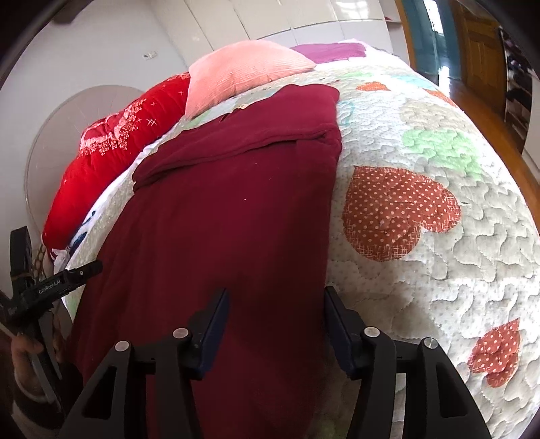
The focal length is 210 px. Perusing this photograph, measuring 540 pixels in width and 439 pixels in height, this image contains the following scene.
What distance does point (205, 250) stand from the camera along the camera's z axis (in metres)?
0.163

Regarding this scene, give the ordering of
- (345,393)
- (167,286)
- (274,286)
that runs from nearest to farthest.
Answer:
1. (345,393)
2. (274,286)
3. (167,286)

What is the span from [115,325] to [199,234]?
130 millimetres

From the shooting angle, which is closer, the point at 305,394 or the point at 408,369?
the point at 408,369

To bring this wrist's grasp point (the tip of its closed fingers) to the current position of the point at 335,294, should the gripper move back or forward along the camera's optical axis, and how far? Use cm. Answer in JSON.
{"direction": "back", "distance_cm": 2.6}

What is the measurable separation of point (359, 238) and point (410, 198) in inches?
2.09

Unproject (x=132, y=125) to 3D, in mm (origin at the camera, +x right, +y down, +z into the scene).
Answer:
(-462, -382, 505)

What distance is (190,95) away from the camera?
48.9 centimetres

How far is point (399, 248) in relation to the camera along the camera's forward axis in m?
0.112

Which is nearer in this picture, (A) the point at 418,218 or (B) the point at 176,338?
(B) the point at 176,338

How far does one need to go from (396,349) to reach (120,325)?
0.217 metres

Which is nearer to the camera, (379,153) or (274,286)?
(274,286)

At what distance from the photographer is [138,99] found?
0.562m

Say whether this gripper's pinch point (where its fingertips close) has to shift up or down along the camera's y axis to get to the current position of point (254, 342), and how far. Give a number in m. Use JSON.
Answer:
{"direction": "down", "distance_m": 0.023}

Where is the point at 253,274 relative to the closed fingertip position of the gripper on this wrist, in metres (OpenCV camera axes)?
(-0.012, -0.014, 0.005)

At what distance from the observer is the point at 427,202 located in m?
0.118

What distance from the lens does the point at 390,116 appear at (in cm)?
19.5

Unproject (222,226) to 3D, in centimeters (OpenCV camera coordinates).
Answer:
(-4.1, -1.1, 17.2)

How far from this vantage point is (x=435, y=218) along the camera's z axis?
0.358ft

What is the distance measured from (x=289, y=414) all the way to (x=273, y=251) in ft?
0.333

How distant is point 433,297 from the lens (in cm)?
8.8

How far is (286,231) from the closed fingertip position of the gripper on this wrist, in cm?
4.5

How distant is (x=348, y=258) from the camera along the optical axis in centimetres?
12.3

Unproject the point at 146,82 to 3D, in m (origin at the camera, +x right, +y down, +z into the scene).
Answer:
(-1.167, -1.464, 1.267)

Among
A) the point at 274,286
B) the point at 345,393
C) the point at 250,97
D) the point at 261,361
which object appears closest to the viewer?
the point at 345,393

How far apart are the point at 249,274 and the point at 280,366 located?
0.205ft

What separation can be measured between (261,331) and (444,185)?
0.565 ft
